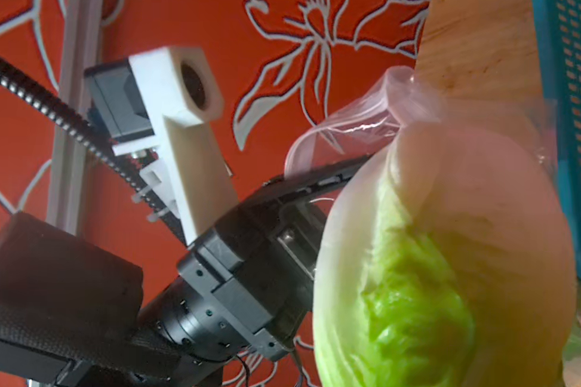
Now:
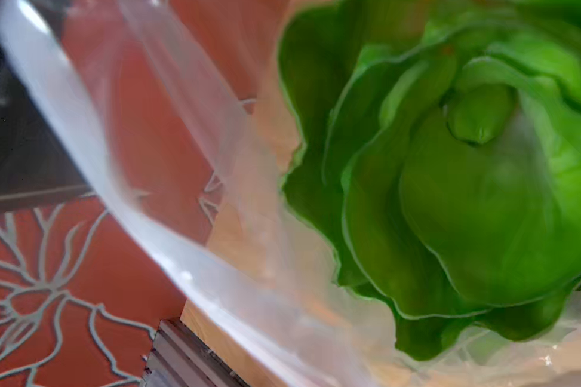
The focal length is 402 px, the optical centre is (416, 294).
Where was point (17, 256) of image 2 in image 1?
hidden
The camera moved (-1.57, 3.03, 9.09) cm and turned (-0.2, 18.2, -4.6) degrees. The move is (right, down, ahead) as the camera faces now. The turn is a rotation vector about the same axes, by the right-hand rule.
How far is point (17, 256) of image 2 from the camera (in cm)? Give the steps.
Match in image 1: hidden, so can't triangulate
Depth ~ 45.5 cm
